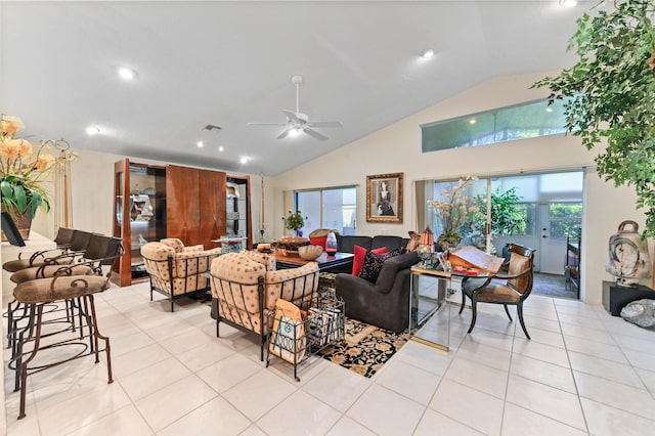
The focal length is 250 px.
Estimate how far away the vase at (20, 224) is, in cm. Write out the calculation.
Edge pixels: (3, 205), (3, 241)
Real size ~ 31.0 cm
Apparent size = 241 - 205 = 36 px
Distance = focal length * real size / apparent size = 250 * 31.0 / 36 = 215.3 cm
